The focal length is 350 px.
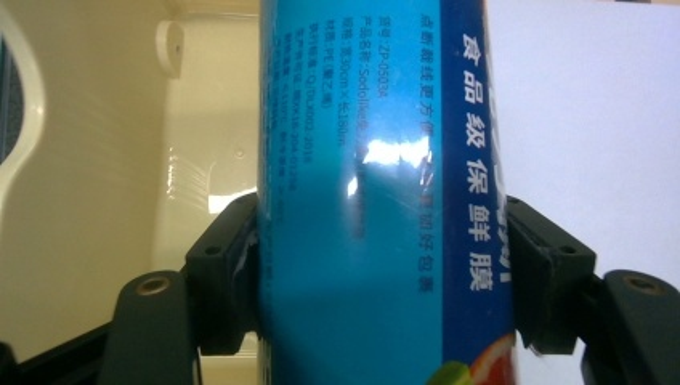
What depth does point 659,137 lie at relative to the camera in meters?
0.383

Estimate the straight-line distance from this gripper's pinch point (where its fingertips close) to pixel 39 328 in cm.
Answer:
19.7

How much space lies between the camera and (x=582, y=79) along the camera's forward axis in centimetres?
38.2

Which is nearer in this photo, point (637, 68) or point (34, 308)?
point (34, 308)

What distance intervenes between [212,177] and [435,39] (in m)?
0.292

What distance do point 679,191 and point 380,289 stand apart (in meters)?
0.479

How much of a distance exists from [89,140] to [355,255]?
231mm

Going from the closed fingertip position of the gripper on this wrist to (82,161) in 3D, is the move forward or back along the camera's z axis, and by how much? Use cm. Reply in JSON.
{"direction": "forward", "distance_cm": 10.3}

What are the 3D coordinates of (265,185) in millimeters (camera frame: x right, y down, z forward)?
(-16, -2, 77)

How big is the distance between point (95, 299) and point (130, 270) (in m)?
0.045

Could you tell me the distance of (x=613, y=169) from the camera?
372 millimetres

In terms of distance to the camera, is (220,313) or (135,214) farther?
(135,214)

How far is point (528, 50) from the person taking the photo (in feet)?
1.245

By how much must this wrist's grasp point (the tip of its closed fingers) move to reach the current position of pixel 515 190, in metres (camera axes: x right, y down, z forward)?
(0.170, -0.010, 0.242)

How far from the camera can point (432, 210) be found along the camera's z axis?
6.5 centimetres

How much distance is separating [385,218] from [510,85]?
0.372m

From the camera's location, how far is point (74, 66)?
0.683ft

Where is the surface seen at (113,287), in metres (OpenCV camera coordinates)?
(-0.166, 0.069, 0.252)

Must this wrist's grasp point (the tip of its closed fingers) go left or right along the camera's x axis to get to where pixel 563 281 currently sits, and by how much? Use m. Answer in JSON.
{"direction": "right", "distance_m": 0.034}

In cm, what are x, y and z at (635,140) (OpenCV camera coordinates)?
(32.5, -5.8, 38.0)

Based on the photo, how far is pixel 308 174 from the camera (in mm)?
69

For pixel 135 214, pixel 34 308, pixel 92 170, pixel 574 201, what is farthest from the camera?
pixel 574 201

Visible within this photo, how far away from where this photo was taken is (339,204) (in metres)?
0.066

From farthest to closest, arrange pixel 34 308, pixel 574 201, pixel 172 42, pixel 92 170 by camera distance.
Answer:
pixel 574 201 > pixel 172 42 > pixel 92 170 > pixel 34 308

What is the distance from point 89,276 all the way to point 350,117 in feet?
0.787

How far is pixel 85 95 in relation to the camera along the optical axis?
21.7 centimetres
